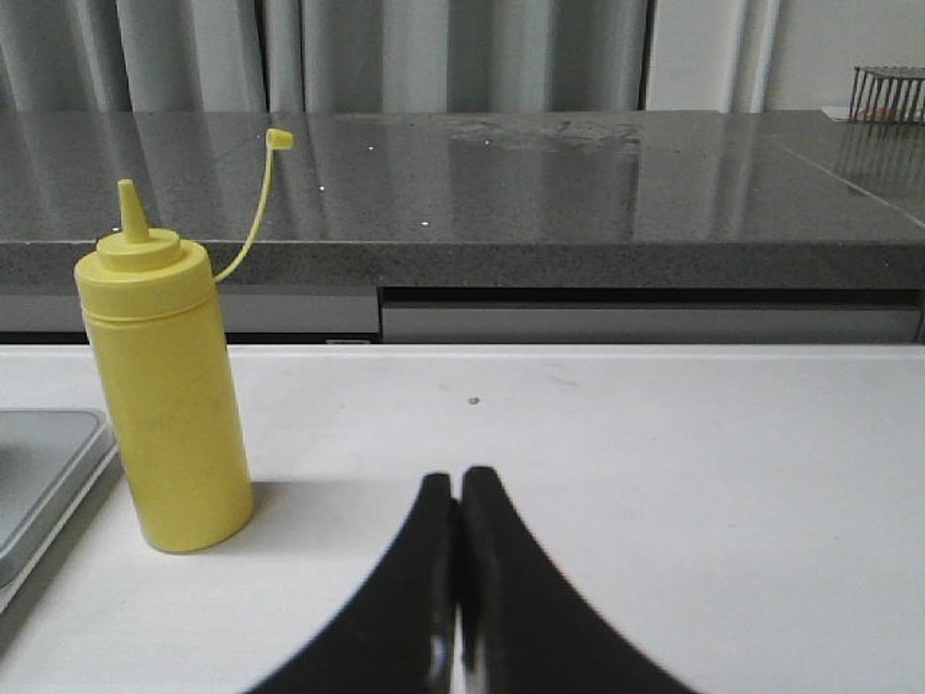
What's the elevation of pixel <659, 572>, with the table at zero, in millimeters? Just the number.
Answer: 0
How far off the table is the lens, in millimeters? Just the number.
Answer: 287
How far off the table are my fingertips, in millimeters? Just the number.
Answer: 206
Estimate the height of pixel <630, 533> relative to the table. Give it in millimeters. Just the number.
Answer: 0
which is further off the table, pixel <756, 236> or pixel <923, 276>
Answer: pixel <756, 236>
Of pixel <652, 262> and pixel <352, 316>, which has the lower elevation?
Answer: pixel <352, 316>
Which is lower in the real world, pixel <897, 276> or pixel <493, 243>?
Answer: pixel <897, 276>
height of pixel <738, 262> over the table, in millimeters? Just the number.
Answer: 79
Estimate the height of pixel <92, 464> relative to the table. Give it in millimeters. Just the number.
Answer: 28
